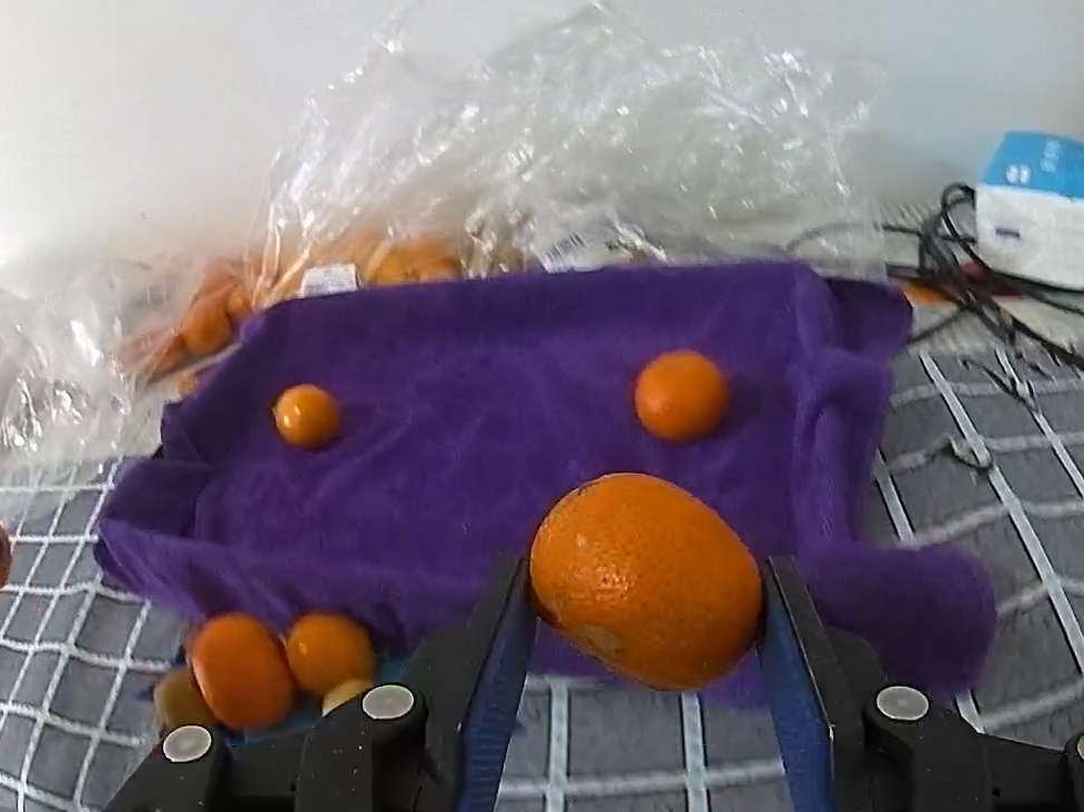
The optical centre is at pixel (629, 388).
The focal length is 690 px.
Estimate the camera-relative 3D coordinates of the blue-white tissue pack. Units: inches. Axes: x right, y down, z forward.
(9.4, -4.9, 13.3)
